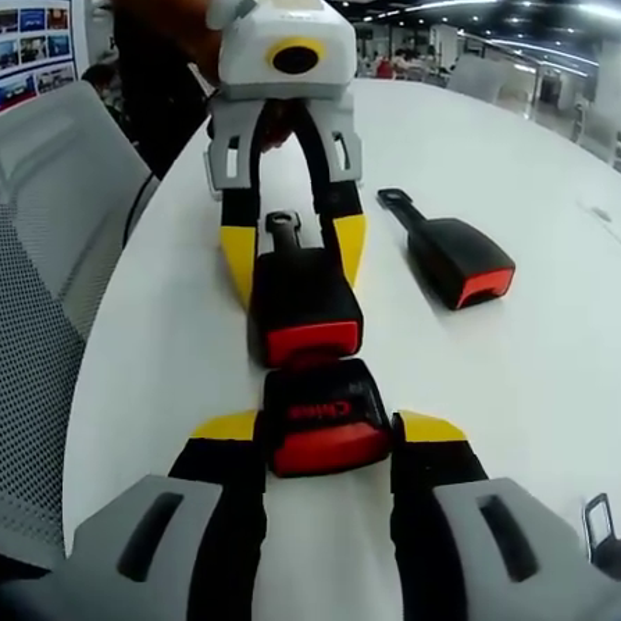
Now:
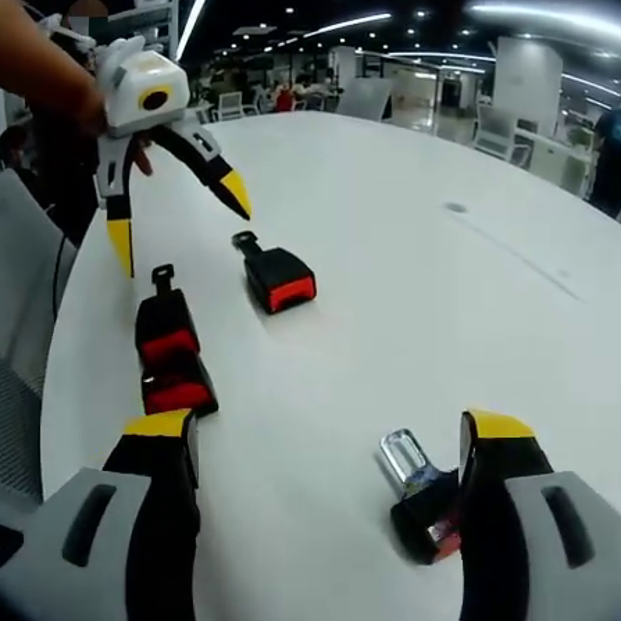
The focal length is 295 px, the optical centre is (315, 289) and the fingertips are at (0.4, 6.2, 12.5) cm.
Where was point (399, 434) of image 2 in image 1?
[599, 499]
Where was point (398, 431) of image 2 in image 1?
[598, 495]
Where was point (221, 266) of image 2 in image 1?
[368, 225]
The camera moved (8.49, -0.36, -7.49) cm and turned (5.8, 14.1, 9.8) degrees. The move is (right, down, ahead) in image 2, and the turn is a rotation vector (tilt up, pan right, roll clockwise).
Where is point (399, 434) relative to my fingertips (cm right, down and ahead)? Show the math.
In image 1: (599, 499)
Lens distortion: too large to triangulate
Depth by eye ≈ 16.5 cm
Right of the camera ≈ 5.3 cm
Down from the camera ≈ 9.2 cm
From the fingertips = (right, down, depth) - fingertips = (5.3, 9.2, 16.5) - (0.4, 6.2, 12.5) = (4.9, 3.0, 4.0) cm
Between the fingers? no
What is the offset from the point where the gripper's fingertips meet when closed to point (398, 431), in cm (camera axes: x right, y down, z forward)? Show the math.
In image 1: (598, 495)
Lens distortion: too large to triangulate
Depth by eye ≈ 16.5 cm
Right of the camera ≈ 5.2 cm
Down from the camera ≈ 8.9 cm
From the fingertips = (right, down, depth) - fingertips = (5.2, 8.9, 16.5) - (0.4, 6.2, 12.5) = (4.8, 2.7, 4.0) cm
Between the fingers? no
